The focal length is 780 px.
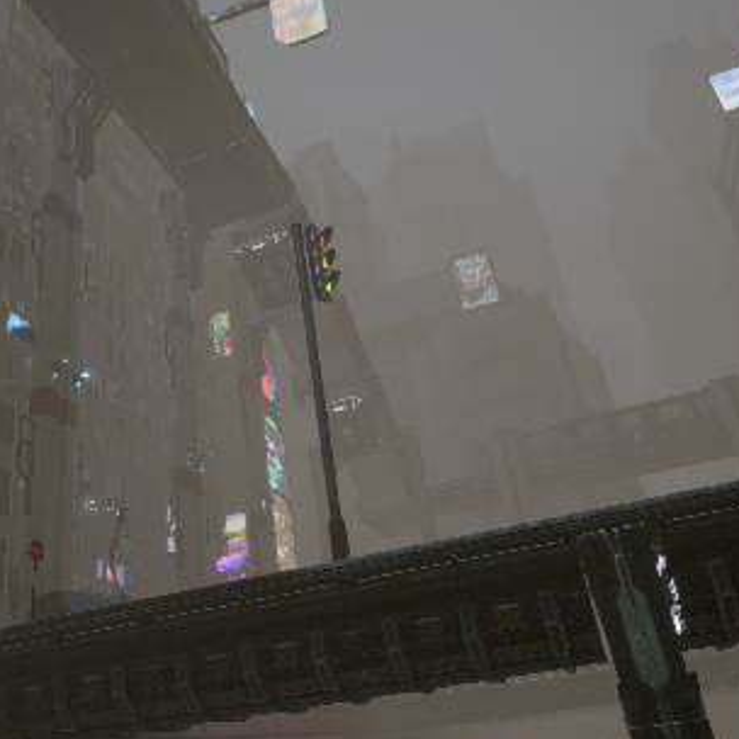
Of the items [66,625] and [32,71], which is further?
[32,71]

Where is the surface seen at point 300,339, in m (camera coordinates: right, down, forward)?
(-5.00, -2.21, 52.81)

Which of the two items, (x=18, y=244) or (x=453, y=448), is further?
(x=453, y=448)

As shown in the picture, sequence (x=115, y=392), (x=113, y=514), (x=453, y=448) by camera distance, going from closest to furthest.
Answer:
(x=113, y=514) < (x=115, y=392) < (x=453, y=448)

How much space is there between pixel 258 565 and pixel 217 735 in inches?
747

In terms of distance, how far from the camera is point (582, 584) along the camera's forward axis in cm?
1356

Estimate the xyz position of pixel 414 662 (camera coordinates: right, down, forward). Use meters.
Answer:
(0.68, 4.98, 13.66)

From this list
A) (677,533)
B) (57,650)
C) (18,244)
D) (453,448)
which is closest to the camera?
(677,533)

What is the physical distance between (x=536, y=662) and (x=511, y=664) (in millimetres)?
404

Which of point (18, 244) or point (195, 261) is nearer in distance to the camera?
point (18, 244)

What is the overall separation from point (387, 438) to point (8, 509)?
103 ft

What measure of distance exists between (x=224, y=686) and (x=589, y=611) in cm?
662

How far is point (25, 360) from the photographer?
37.6 meters

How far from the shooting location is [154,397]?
5043 cm

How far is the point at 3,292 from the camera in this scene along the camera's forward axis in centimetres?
3500

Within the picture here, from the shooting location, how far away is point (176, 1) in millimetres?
32834

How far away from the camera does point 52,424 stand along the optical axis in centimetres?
2722

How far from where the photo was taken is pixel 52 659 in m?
15.0

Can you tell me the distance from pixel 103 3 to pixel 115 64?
270cm

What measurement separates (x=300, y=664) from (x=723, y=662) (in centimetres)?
3645

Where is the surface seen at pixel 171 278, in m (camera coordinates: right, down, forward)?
(-11.01, -5.07, 41.51)

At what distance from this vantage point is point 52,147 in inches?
1274

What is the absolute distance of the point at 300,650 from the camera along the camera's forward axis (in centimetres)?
1400
